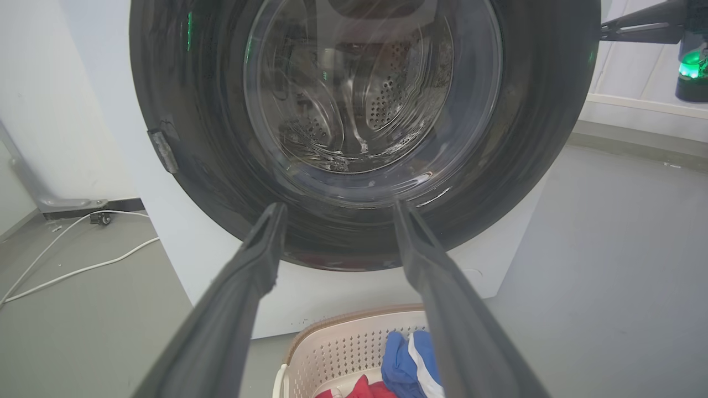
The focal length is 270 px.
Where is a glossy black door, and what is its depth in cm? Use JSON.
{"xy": [182, 110], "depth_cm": 27.0}
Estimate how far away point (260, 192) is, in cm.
34.0
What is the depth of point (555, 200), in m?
0.967
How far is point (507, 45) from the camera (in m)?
0.293
